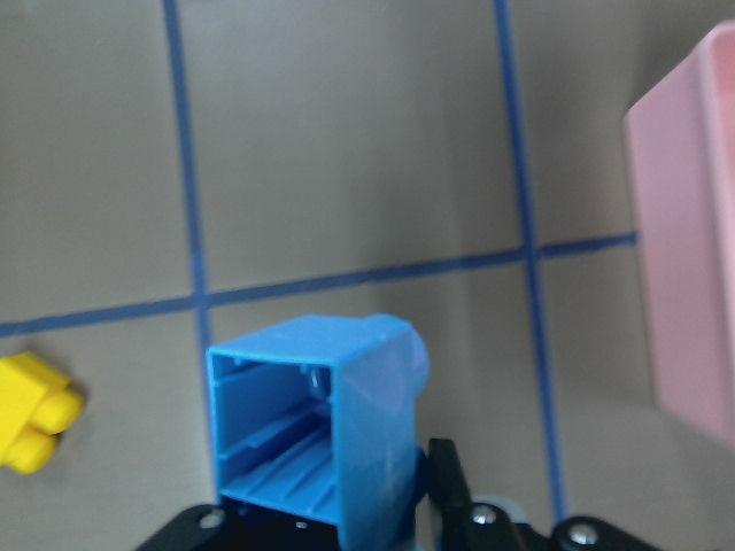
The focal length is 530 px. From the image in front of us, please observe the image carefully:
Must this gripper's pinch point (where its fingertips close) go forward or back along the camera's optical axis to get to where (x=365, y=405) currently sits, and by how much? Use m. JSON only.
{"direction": "back", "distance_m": 0.039}

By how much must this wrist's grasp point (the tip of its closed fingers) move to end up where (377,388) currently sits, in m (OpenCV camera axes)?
(-0.011, -0.031, -0.034)

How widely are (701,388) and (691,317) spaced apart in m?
0.045

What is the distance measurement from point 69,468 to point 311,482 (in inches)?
13.13

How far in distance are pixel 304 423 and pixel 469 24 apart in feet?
1.140

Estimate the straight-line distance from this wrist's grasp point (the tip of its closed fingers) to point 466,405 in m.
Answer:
0.239

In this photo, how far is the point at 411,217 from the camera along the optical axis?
0.391 m

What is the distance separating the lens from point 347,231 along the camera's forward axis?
389mm

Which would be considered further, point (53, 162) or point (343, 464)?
point (53, 162)

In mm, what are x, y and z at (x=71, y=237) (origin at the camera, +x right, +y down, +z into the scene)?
(-215, -29, 384)

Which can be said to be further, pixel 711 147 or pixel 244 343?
pixel 711 147

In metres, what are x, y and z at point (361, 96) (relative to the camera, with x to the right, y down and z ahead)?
(-0.007, -0.133, 0.392)

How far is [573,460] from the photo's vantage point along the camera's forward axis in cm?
39.1

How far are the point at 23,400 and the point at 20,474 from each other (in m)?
0.071

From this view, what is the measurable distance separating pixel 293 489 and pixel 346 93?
32.6 centimetres

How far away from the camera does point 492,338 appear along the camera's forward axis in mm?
391

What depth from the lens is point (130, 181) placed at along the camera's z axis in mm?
386

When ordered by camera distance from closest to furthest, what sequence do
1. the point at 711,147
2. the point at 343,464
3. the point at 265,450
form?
the point at 343,464
the point at 265,450
the point at 711,147

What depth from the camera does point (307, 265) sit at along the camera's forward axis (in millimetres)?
388

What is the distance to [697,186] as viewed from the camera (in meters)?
0.311

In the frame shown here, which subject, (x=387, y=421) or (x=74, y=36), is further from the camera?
(x=74, y=36)

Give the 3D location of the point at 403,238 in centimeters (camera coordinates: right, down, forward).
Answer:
(2.4, -2.9, 39.1)

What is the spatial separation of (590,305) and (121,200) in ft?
1.154

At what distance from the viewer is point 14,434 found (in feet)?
1.138

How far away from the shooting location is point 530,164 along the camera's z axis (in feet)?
1.295

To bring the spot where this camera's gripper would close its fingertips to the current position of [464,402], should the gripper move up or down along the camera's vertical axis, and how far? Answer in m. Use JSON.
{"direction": "down", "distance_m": 0.034}

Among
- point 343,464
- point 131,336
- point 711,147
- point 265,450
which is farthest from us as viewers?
point 131,336
